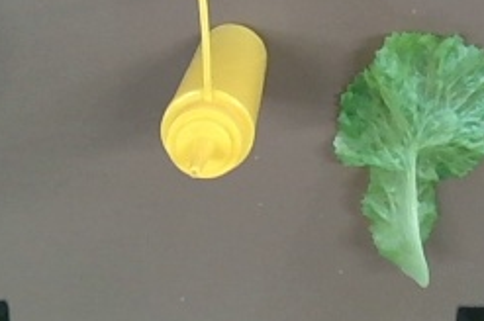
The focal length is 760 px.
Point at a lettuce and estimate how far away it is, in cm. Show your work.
Pixel: (424, 112)
Opposite edges: (367, 220), (465, 39)
Span in pixels = sqrt((465 - 367)^2 + (220 - 39)^2) = 206 px
Physical span ≈ 14.1 cm
Depth = focal length * physical span / span in pixels = 760 * 14.1 / 206 = 52.0 cm
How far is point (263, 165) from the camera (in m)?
0.54
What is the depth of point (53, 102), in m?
0.53
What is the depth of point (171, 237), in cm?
55.7
